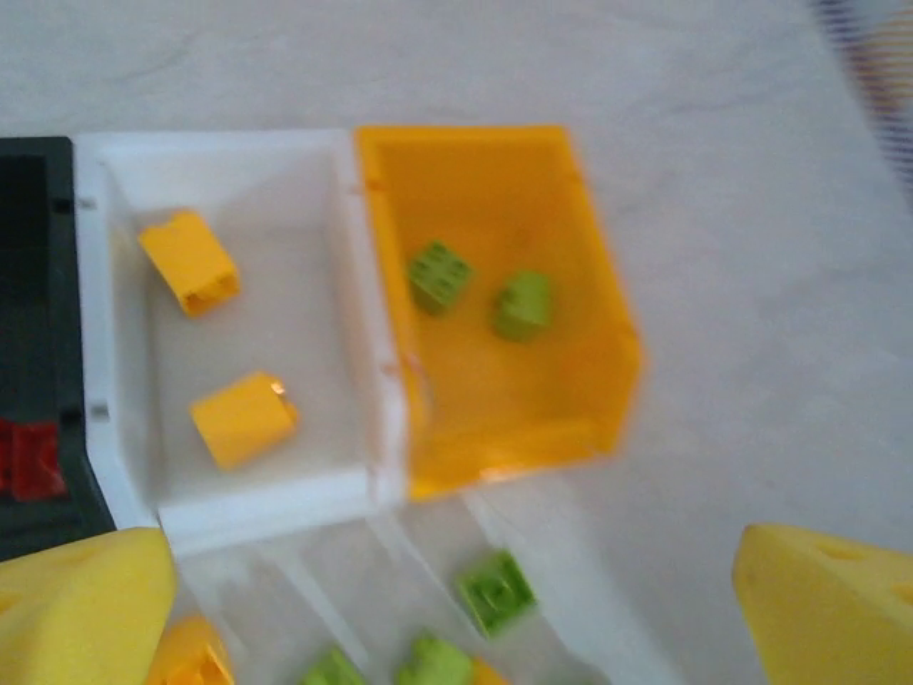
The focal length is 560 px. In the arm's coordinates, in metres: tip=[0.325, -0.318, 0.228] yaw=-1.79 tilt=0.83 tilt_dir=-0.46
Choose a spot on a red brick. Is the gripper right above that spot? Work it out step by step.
Red brick: at (29, 460)
Going straight down, the gripper lands at: (343, 550)
Error right in the image ~ -0.140 m
Error up in the image ~ 0.037 m
Image right, in the arm's axes = (cos(yaw), sin(yaw)) = (cos(-1.79), sin(-1.79)) = (-0.217, -0.976)
Image up, in the arm's axes = (-sin(yaw), cos(yaw)) = (0.976, -0.217)
Move = error right * image right + error up * image up = -0.140 * (-0.217, -0.976) + 0.037 * (0.976, -0.217) = (0.066, 0.129) m
New position = tip + move = (0.325, -0.318) + (0.066, 0.129) = (0.391, -0.189) m
Distance to move = sqrt(0.066**2 + 0.129**2) = 0.145 m
Lined up (within 0.02 m)? 0.145 >= 0.02, so no
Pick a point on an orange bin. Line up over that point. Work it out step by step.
Orange bin: at (607, 357)
Going straight down, the gripper lands at: (343, 550)
Error right in the image ~ 0.125 m
Error up in the image ~ 0.093 m
Image right, in the arm's axes = (cos(yaw), sin(yaw)) = (cos(-1.79), sin(-1.79)) = (-0.217, -0.976)
Image up, in the arm's axes = (-sin(yaw), cos(yaw)) = (0.976, -0.217)
Move = error right * image right + error up * image up = 0.125 * (-0.217, -0.976) + 0.093 * (0.976, -0.217) = (0.064, -0.142) m
New position = tip + move = (0.325, -0.318) + (0.064, -0.142) = (0.389, -0.460) m
Distance to move = sqrt(0.064**2 + (-0.142)**2) = 0.156 m
Lined up already (within 0.02 m)? 0.156 >= 0.02, so no
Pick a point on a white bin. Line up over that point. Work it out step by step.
White bin: at (257, 493)
Going straight down, the gripper lands at: (343, 550)
Error right in the image ~ -0.042 m
Error up in the image ~ 0.023 m
Image right, in the arm's axes = (cos(yaw), sin(yaw)) = (cos(-1.79), sin(-1.79)) = (-0.217, -0.976)
Image up, in the arm's axes = (-sin(yaw), cos(yaw)) = (0.976, -0.217)
Move = error right * image right + error up * image up = -0.042 * (-0.217, -0.976) + 0.023 * (0.976, -0.217) = (0.032, 0.036) m
New position = tip + move = (0.325, -0.318) + (0.032, 0.036) = (0.357, -0.282) m
Distance to move = sqrt(0.032**2 + 0.036**2) = 0.048 m
Lined up already (within 0.02 m)? 0.048 >= 0.02, so no
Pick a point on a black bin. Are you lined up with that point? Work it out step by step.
Black bin: at (36, 187)
Going straight down, the gripper lands at: (343, 550)
Error right in the image ~ -0.150 m
Error up in the image ~ 0.152 m
Image right, in the arm's axes = (cos(yaw), sin(yaw)) = (cos(-1.79), sin(-1.79)) = (-0.217, -0.976)
Image up, in the arm's axes = (-sin(yaw), cos(yaw)) = (0.976, -0.217)
Move = error right * image right + error up * image up = -0.150 * (-0.217, -0.976) + 0.152 * (0.976, -0.217) = (0.181, 0.113) m
New position = tip + move = (0.325, -0.318) + (0.181, 0.113) = (0.506, -0.205) m
Distance to move = sqrt(0.181**2 + 0.113**2) = 0.213 m
Lined up (within 0.02 m)? 0.213 >= 0.02, so no
